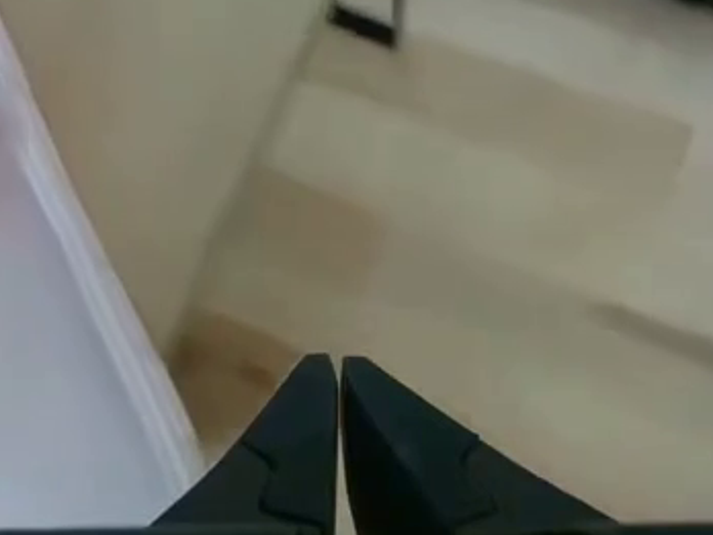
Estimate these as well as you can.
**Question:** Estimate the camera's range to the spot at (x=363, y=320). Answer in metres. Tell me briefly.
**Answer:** Looks like 0.315 meters.

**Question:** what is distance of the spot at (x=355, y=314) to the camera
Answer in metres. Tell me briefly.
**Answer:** Estimated at 0.316 meters.

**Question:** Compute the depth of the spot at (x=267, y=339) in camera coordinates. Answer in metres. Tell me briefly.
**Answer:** Its depth is about 0.315 meters.

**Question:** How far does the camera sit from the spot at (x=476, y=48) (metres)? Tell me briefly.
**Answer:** Approximately 0.325 meters.

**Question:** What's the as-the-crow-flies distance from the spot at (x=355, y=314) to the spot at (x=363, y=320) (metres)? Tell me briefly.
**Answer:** 0.005 meters or so.

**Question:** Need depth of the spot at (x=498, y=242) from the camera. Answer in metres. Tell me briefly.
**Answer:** About 0.317 meters.

